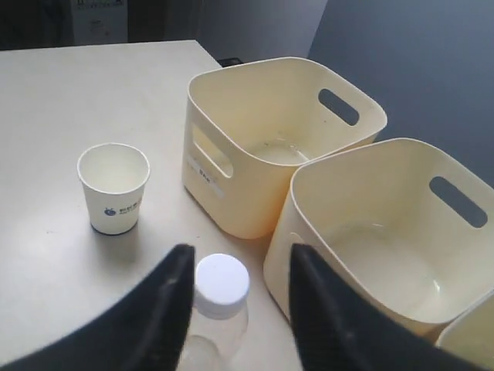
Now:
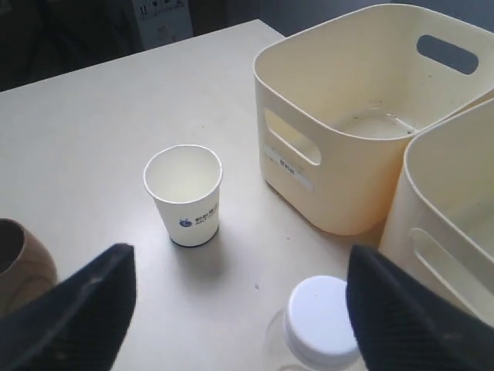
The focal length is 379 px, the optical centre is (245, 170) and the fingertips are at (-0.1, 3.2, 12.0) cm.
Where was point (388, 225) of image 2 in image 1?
[275, 234]
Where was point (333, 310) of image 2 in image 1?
[229, 277]
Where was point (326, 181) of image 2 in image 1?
[234, 192]
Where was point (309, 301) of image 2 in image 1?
[213, 270]
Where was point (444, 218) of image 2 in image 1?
[316, 233]
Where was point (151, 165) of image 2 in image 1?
[85, 156]
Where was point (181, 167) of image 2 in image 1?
[112, 162]
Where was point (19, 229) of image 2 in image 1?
out of view
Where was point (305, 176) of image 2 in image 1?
[218, 186]
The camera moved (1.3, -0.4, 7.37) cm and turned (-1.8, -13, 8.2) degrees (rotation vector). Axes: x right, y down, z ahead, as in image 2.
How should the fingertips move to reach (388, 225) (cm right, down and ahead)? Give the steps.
In image 1: (275, 234)
Lens distortion: small
With the camera's turn undone = (275, 234) rotated by (1.8, 13, -8.2) degrees = (373, 213)
Shift in x = 373 - 388 = -15 px
Pixels from centre = 373 - 245 = 128 px
Depth = (focal length × move right - pixels from centre × move ahead) / shift = (379 × 1.3 - 128 × 7.37) / (-15) = (492.7 - 943.36) / (-15) = -450.66 / (-15) = 30.0 cm
Right of the camera = (x - centre x) × depth / focal length = (388 - 245) × 30.0 / 379 = 11.3 cm
Down from the camera = (y - centre y) × depth / focal length = (225 - 170) × 30.0 / 379 = 4.4 cm
Offset = (right, down, depth) - fingertips = (11.3, 4.4, 30.0) - (-0.1, 3.2, 12.0) = (11.4, 1.2, 18.0) cm
Between the fingers? no
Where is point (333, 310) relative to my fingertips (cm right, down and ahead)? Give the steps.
In image 1: (229, 277)
Lens distortion: small
With the camera's turn undone = (229, 277) rotated by (1.8, 13, -8.2) degrees = (330, 261)
Shift in y = 261 - 310 = -49 px
Pixels from centre = 261 - 170 = 91 px
Depth = (focal length × move down - pixels from centre × move ahead) / shift = (379 × (-0.4) - 91 × 7.37) / (-49) = (-151.6 - 670.67) / (-49) = -822.27 / (-49) = 16.8 cm
Right of the camera = (x - centre x) × depth / focal length = (333 - 245) × 16.8 / 379 = 3.9 cm
Down from the camera = (y - centre y) × depth / focal length = (310 - 170) × 16.8 / 379 = 6.2 cm
Offset = (right, down, depth) - fingertips = (3.9, 6.2, 16.8) - (-0.1, 3.2, 12.0) = (4.0, 3.0, 4.8) cm
Between the fingers? no
